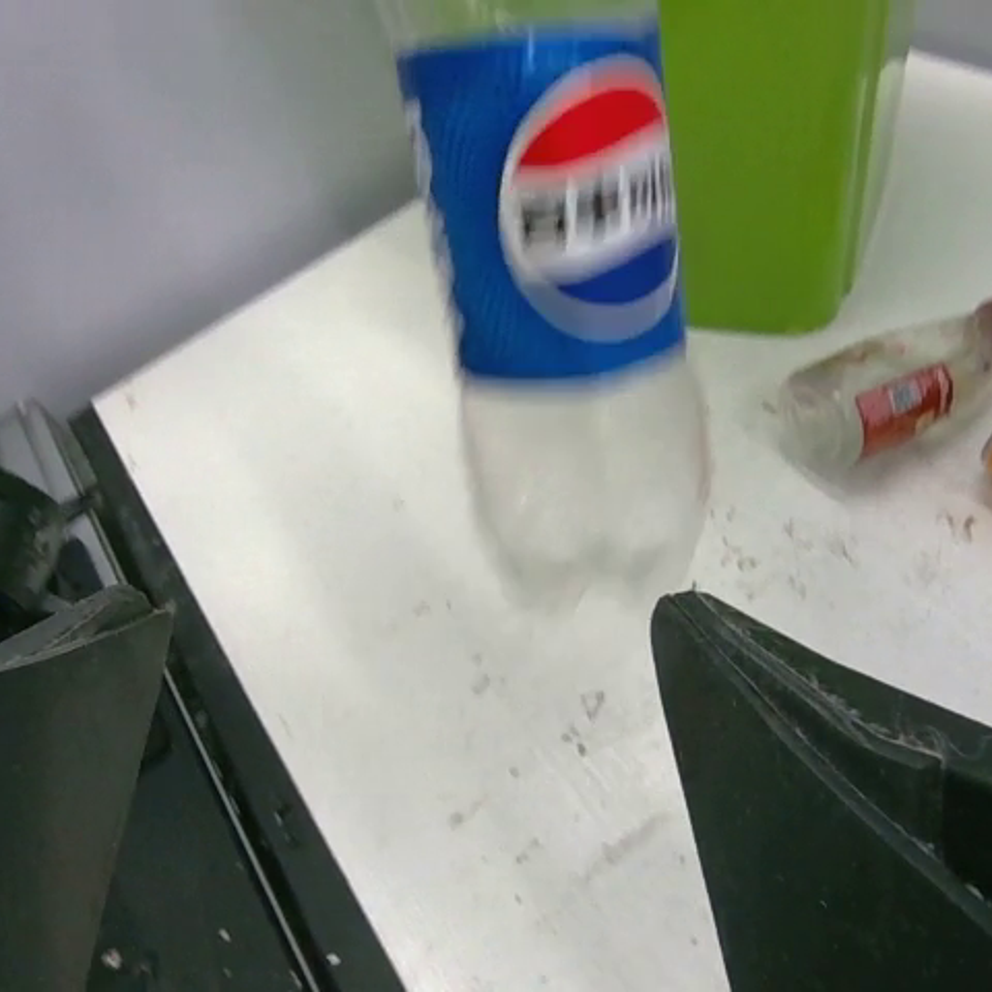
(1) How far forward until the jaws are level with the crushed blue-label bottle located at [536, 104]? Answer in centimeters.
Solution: About 8.0 cm.
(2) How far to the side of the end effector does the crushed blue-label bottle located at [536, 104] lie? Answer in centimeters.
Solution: Right 2.4 cm.
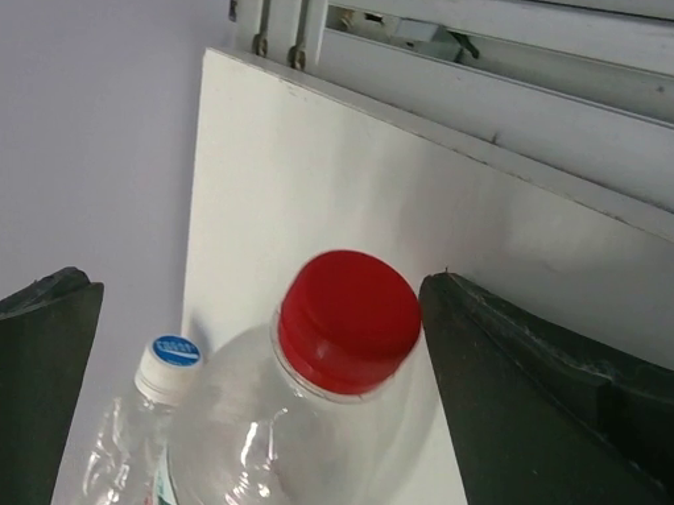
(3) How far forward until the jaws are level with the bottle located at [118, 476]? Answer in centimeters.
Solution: About 0.5 cm.
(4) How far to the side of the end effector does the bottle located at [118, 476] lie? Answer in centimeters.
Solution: Left 8.0 cm.
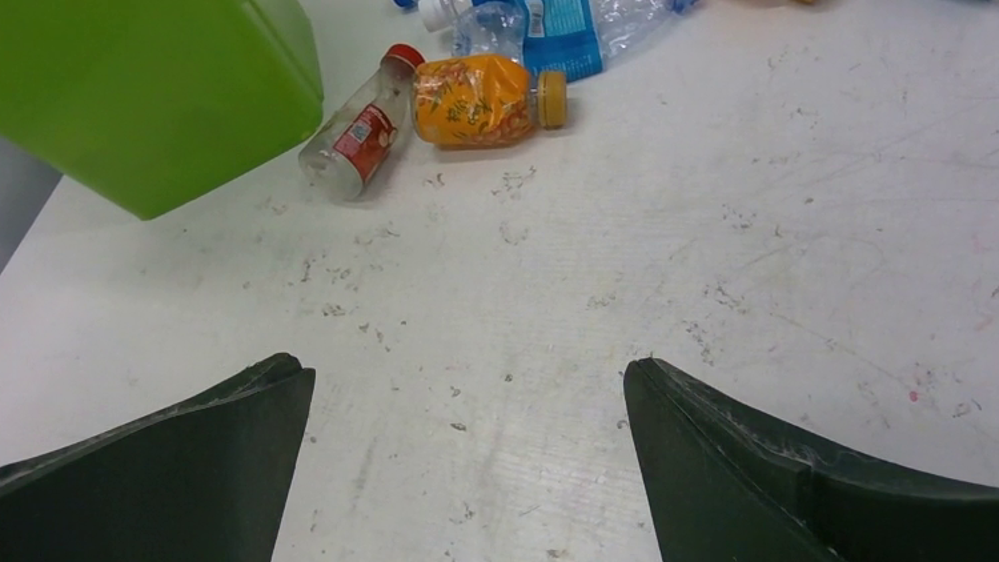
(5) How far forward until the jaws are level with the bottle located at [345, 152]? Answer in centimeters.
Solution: About 29.3 cm.
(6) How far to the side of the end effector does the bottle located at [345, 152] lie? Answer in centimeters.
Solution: Left 9.9 cm.
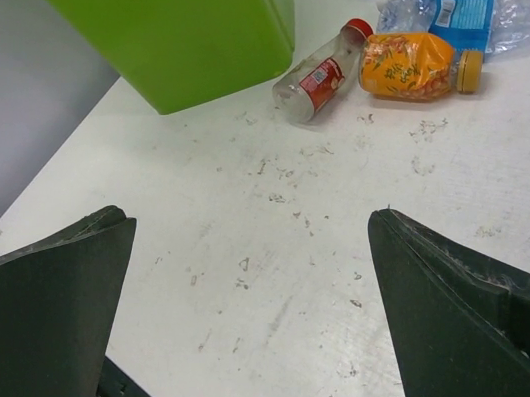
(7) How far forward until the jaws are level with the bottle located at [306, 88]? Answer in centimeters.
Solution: About 28.5 cm.
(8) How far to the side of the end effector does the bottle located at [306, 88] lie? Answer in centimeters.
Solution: Right 5.7 cm.
